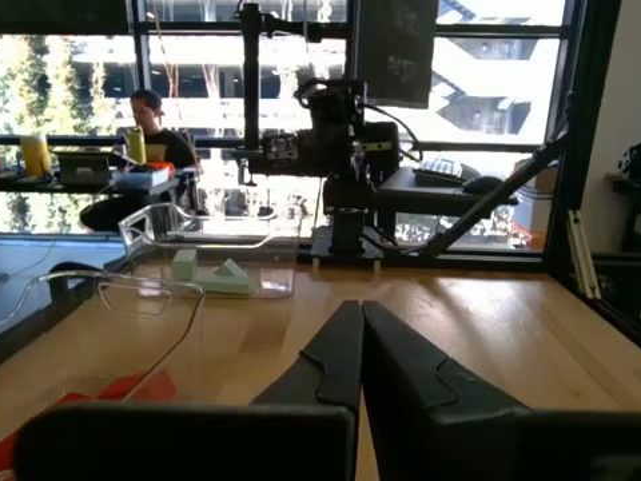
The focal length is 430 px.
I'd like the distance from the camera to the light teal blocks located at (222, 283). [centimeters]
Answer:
64.9
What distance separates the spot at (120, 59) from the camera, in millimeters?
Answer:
3182
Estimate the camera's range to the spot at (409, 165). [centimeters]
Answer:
152.3
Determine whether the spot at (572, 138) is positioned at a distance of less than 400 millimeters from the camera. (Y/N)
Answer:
N
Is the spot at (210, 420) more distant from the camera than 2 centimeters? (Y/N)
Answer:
Y
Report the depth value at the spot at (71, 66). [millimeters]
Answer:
3185
